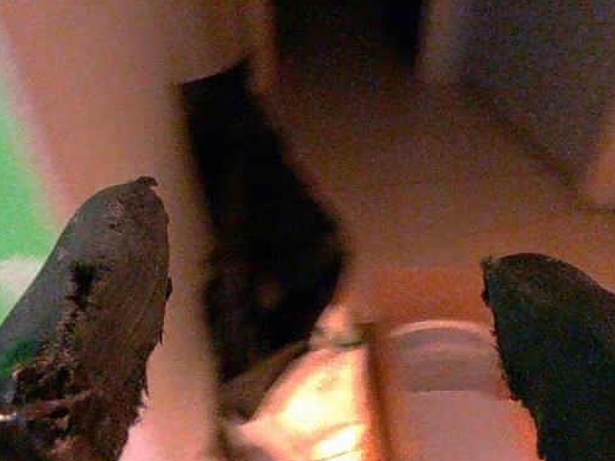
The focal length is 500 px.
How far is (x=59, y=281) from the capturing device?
65 millimetres

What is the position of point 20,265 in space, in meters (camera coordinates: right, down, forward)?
(-0.136, 0.017, 0.227)

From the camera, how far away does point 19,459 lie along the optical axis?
0.175ft

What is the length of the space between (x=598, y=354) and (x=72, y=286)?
7.1 centimetres

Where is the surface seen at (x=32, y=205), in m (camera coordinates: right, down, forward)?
(-0.121, -0.011, 0.211)

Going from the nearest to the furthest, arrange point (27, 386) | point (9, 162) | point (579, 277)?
point (27, 386)
point (579, 277)
point (9, 162)

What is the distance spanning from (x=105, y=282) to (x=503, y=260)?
71 millimetres

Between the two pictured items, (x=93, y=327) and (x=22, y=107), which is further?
(x=22, y=107)

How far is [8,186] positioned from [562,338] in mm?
213

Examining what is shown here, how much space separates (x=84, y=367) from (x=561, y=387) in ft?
0.228

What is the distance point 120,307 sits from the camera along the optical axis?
68 mm

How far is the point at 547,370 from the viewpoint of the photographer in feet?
0.265

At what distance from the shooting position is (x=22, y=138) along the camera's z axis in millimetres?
205

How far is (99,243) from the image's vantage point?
70mm

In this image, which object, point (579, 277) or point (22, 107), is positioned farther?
point (22, 107)

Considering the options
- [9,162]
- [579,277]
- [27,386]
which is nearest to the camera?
[27,386]

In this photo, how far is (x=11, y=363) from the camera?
0.185 ft

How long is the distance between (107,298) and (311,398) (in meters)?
0.591

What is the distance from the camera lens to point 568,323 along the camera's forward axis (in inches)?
2.92

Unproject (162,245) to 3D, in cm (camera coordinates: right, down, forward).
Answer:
(-2.6, 0.3, 8.8)

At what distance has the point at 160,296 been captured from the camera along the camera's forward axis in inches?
3.29

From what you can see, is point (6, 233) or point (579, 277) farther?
point (6, 233)

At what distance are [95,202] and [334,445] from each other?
2.055ft
